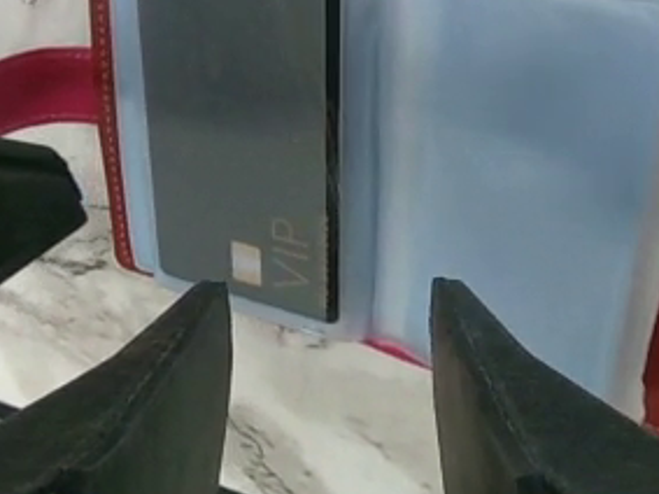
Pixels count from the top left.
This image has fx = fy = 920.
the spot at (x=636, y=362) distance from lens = 18 cm
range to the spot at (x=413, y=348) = 22 cm
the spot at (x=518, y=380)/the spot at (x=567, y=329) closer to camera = The spot at (x=518, y=380)
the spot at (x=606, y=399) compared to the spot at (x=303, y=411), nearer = The spot at (x=606, y=399)
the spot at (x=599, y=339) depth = 18 cm
